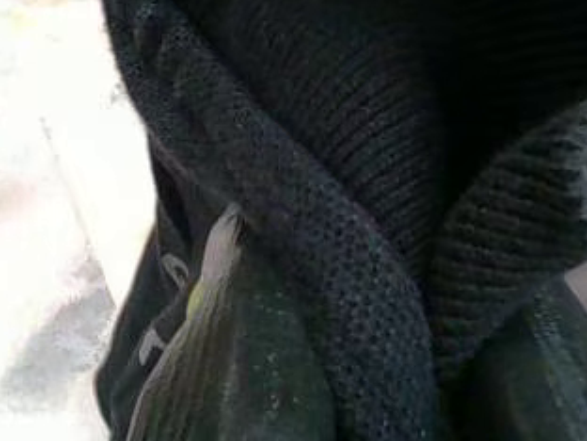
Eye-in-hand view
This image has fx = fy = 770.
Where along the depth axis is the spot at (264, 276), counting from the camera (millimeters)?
Looks like 66 millimeters.

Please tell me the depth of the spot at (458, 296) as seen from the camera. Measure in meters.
Roughly 0.063 meters from the viewpoint.

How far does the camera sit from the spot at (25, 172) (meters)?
It's about 0.975 meters away.

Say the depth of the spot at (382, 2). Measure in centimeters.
I'd say 6.8 centimeters.

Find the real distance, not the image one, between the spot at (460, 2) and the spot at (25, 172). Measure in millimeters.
About 977 millimeters apart.

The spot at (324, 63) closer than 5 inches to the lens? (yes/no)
Yes

